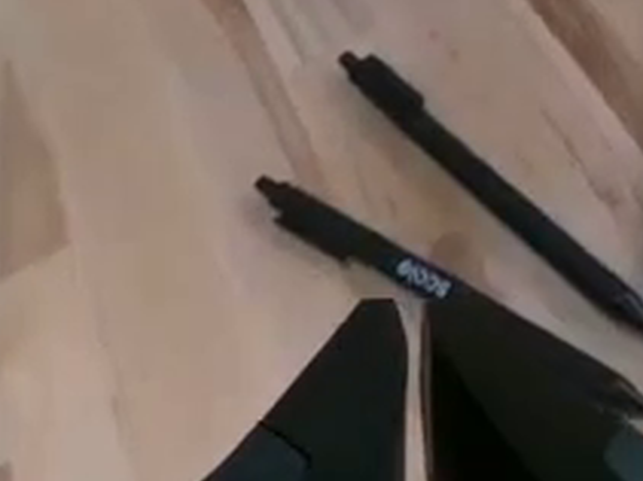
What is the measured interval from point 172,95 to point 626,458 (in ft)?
1.047

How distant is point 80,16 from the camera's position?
41.5 centimetres

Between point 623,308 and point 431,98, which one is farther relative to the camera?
point 431,98

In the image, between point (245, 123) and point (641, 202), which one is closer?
point (641, 202)

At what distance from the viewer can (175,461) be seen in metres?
0.296

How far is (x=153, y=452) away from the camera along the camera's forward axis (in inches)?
11.81

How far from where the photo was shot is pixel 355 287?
300 mm

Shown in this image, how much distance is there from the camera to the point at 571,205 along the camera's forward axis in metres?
0.287

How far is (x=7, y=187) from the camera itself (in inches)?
15.02

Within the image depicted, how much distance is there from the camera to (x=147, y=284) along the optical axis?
33.2 cm

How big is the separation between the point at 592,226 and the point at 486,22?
0.089 metres

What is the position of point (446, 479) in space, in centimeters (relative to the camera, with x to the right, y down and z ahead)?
(1.1, 2.1, 9.1)

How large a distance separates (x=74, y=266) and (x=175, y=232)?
0.130 ft

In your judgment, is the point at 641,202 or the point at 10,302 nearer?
the point at 641,202

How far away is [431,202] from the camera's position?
12.02 inches

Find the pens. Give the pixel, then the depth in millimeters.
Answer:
(513, 202), 287 millimeters

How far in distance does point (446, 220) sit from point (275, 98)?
0.087 m

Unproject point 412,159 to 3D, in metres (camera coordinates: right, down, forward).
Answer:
(0.029, -0.026, 0.316)
